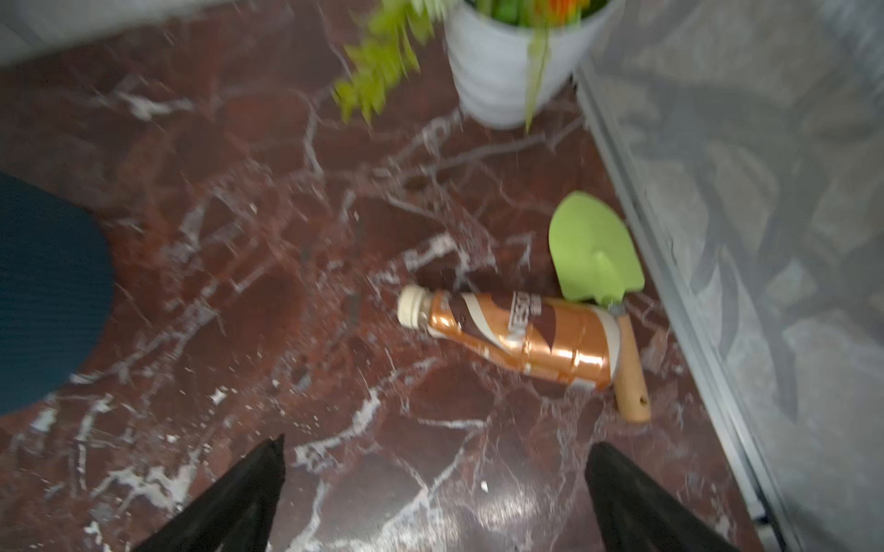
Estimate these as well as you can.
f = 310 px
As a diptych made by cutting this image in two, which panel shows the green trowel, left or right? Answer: right
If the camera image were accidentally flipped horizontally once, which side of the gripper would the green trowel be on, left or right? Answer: left
